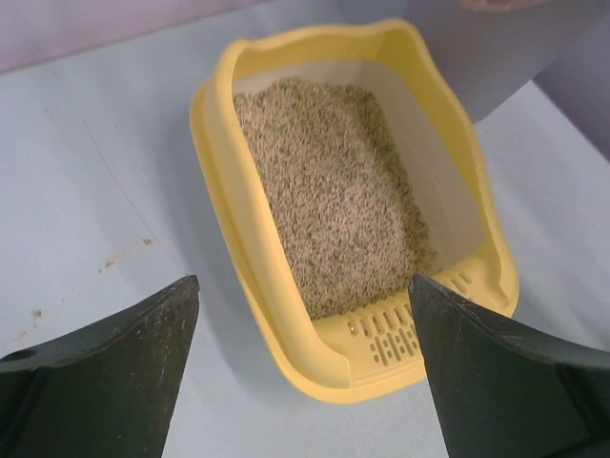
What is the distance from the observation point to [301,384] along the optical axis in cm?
30.5

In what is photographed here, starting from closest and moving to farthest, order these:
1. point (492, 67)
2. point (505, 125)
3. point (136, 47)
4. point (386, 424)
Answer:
point (386, 424), point (492, 67), point (136, 47), point (505, 125)

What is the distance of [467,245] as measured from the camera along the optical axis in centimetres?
41.5

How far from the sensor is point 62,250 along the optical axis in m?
0.384

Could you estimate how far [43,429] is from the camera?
0.207 feet

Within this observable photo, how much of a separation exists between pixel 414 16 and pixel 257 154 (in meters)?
0.273

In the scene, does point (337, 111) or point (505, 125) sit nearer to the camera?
point (337, 111)

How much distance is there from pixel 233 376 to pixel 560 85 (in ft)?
2.397

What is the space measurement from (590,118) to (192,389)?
770mm

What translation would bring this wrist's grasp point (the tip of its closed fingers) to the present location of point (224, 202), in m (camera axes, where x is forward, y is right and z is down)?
(0.197, -0.073, -0.047)

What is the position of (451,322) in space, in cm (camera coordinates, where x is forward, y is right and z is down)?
(10.4, 4.1, 2.5)

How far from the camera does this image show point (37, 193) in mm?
398

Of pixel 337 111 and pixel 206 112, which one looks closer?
pixel 206 112

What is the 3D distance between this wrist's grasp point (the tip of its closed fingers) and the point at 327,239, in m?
0.277

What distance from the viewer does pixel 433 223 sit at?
47.3cm

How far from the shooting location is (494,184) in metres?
0.539

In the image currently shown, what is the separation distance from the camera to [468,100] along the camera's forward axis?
50.8 centimetres

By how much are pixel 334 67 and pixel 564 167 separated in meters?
0.410

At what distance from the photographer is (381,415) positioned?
39.2 centimetres

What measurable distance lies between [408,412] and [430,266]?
16.9cm

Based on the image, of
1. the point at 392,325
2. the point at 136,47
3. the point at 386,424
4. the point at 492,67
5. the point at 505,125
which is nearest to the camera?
the point at 392,325

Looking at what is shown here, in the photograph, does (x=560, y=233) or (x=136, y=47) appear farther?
(x=560, y=233)

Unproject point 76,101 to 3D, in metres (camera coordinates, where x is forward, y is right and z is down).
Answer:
(0.443, -0.274, -0.160)

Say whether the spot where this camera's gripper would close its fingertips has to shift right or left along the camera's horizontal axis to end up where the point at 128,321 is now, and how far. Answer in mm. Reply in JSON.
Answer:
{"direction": "left", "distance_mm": 44}

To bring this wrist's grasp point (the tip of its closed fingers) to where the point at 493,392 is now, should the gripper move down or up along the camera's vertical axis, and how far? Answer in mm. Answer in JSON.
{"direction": "down", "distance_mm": 17}

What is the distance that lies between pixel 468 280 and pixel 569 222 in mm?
295

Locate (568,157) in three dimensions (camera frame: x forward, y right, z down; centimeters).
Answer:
(59.0, 42.9, -12.4)
